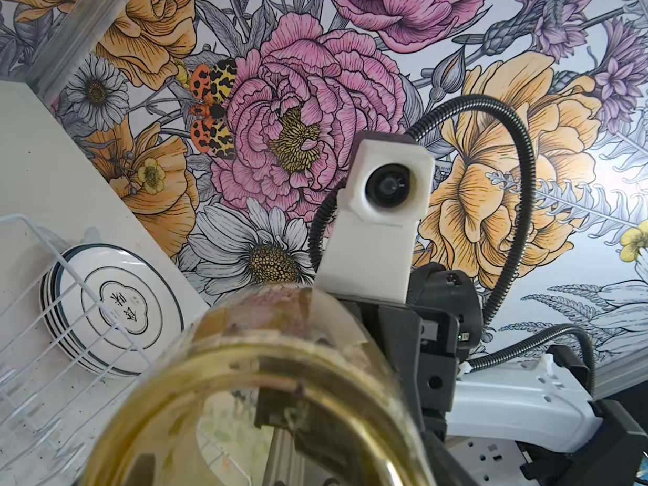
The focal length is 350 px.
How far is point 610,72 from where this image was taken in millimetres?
589

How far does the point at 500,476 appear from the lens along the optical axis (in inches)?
14.99

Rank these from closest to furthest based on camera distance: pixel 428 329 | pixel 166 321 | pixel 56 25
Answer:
1. pixel 428 329
2. pixel 166 321
3. pixel 56 25

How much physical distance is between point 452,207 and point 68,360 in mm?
609

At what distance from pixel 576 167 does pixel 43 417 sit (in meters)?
0.79

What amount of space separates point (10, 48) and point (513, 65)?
2.561 ft

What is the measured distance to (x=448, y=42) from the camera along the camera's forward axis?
57.9cm

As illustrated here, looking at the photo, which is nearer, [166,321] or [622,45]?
[166,321]

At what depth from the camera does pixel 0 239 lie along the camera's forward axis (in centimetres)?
36.4

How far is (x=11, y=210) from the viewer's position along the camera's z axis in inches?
15.57

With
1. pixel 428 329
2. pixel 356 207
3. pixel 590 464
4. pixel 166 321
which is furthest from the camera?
pixel 166 321

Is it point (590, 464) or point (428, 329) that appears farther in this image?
point (590, 464)

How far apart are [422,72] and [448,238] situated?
10.31 inches

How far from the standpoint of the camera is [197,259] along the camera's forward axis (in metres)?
0.70

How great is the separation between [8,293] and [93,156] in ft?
1.27

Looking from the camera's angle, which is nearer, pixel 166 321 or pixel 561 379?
pixel 561 379

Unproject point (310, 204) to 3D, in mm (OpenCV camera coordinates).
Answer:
(-29, -66, 656)

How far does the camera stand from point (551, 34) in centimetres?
57.4

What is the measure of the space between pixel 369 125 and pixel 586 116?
1.047ft

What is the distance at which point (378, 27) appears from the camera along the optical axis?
57.4cm

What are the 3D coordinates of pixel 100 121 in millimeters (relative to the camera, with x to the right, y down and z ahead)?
(-424, -216, 624)

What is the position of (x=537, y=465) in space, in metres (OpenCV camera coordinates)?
(0.200, 0.200, 0.365)

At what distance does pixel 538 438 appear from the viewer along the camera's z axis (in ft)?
1.12
